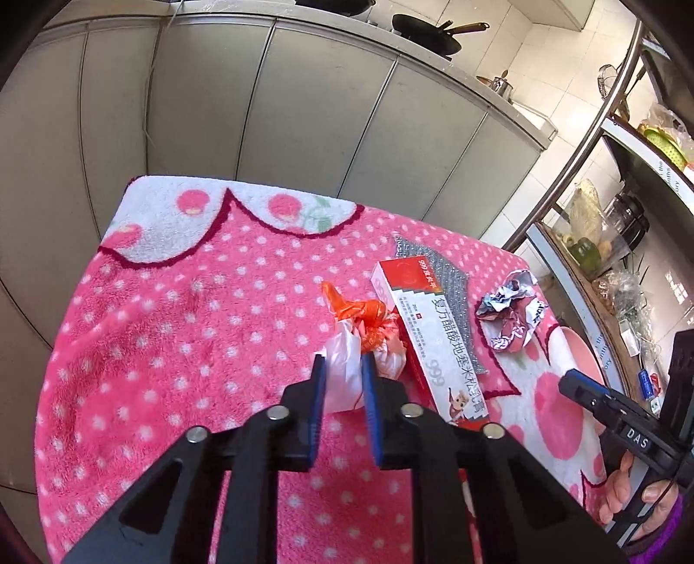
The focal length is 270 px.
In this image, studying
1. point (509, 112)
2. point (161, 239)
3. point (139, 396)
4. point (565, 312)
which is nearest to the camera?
point (139, 396)

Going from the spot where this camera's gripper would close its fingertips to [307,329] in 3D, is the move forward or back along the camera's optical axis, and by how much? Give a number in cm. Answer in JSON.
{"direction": "forward", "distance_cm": 3.6}

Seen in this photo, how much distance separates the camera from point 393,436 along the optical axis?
7.2 centimetres

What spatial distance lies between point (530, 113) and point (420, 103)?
1.983 feet

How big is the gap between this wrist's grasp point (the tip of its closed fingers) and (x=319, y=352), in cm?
2.8

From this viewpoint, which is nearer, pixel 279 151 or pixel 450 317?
pixel 450 317

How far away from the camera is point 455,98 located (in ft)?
2.264

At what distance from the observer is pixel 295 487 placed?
105 millimetres

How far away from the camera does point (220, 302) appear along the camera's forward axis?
6.05 inches

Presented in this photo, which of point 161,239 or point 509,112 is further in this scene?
point 509,112

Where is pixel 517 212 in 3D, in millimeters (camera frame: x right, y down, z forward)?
(809, -387, 1020)

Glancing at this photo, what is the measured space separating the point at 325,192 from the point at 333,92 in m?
0.398

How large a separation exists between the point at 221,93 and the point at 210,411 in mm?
908

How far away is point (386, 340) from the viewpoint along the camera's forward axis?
0.138 meters

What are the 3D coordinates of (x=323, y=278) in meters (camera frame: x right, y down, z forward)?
(-0.016, -0.012, 0.197)

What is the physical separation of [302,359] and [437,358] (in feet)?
0.265

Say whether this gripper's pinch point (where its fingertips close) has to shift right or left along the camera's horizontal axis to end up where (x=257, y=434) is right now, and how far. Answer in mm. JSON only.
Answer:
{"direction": "left", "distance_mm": 25}

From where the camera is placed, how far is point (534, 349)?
0.812 feet

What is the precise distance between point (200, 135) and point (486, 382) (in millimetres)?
1006

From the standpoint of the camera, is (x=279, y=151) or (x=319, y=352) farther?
(x=279, y=151)

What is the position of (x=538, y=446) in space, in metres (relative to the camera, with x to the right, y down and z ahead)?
(0.176, 0.138, 0.165)

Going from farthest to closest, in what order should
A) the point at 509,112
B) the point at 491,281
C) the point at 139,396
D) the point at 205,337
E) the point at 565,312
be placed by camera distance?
the point at 509,112
the point at 565,312
the point at 491,281
the point at 205,337
the point at 139,396

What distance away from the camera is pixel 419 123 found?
2.541ft

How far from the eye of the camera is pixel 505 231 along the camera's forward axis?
110.0cm

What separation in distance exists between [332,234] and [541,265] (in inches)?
40.64

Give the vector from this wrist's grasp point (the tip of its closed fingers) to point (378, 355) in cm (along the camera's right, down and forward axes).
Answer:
(1.7, -0.4, 0.3)

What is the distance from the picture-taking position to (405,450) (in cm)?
6.6
